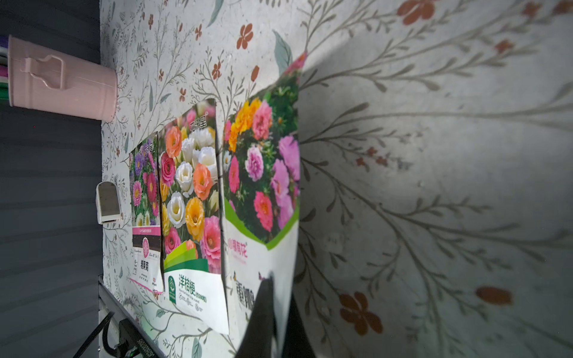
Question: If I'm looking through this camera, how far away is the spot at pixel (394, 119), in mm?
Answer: 84 millimetres.

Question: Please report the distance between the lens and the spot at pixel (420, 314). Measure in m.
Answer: 0.077 metres.

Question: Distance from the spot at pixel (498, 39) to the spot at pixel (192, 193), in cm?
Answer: 20.5 centimetres.

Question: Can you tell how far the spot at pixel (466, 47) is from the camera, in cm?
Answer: 7.0 centimetres.

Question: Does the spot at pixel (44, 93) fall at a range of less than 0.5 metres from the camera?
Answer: Yes.

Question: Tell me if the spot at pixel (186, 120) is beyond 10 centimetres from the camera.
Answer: Yes.

